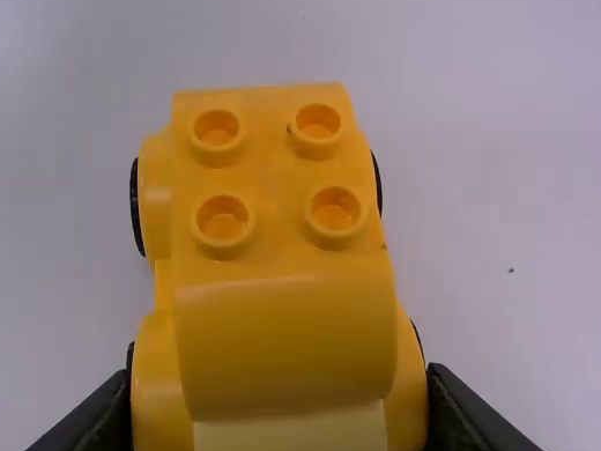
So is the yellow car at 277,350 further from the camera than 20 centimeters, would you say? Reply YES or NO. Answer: NO
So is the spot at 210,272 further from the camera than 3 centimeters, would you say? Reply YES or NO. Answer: YES
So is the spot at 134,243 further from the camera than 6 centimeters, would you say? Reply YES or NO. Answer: YES
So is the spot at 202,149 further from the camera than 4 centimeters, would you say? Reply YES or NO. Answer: YES
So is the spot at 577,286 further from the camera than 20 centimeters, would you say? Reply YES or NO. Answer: NO
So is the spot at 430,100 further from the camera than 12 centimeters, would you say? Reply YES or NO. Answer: YES
